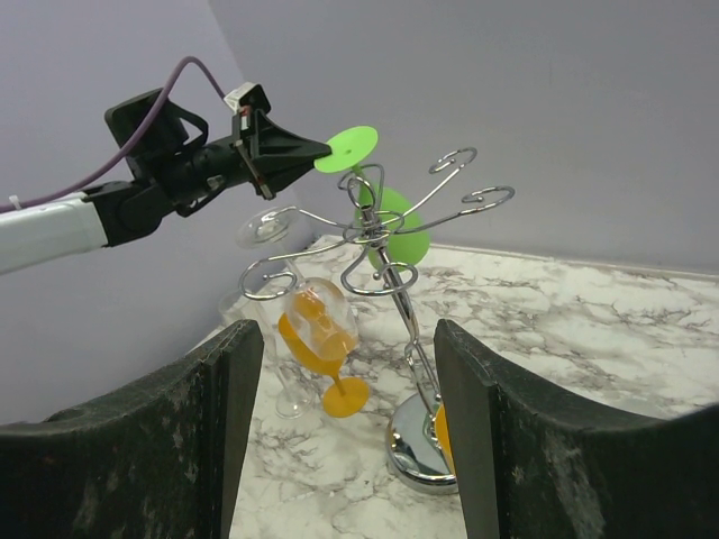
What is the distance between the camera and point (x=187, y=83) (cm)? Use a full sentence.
From where the picture was taken, point (x=187, y=83) is about 87.5 cm away.
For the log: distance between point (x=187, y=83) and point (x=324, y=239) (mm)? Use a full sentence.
distance from point (x=187, y=83) to point (x=324, y=239) is roughly 465 mm
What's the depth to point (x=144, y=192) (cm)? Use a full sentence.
Point (x=144, y=192) lies at roughly 47.4 cm from the camera.
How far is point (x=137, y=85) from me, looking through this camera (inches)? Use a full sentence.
From the viewpoint of this photo, point (x=137, y=85) is 31.7 in away.
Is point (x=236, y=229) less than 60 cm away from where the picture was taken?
Nope
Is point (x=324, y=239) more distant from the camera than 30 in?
Yep
